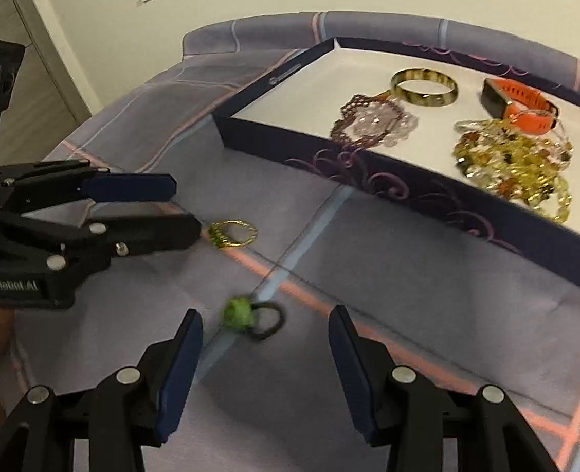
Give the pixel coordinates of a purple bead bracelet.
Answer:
(370, 119)

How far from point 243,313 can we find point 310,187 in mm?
91

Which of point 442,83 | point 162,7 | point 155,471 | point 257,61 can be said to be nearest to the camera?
point 155,471

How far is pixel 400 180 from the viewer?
15.2 cm

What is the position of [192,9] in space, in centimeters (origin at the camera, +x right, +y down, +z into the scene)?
(-18.0, -44.5, 47.6)

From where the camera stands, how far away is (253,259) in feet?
0.534

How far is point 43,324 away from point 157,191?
0.401ft

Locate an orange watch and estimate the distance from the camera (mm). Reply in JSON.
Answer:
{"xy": [519, 108], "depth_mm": 171}

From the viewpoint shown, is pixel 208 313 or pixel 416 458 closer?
pixel 416 458

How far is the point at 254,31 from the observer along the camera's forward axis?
1.375ft

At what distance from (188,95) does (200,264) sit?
245 mm

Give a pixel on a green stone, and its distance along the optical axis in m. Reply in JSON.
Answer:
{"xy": [233, 233], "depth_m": 0.177}

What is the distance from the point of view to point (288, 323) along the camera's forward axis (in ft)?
0.446

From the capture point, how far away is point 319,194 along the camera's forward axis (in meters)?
0.185

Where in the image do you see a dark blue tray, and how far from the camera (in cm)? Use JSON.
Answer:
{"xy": [432, 202], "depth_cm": 14.8}

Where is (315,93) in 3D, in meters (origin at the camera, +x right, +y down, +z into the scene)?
(0.025, -0.129, 0.266)

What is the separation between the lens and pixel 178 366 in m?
0.082

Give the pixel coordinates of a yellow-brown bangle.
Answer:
[424,87]

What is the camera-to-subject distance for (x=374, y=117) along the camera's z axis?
0.653 feet

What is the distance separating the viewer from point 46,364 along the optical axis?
0.448ft

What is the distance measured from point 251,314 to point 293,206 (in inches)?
2.81

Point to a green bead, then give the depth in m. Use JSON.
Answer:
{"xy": [249, 313], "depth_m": 0.136}

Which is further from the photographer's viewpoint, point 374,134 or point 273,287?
point 374,134
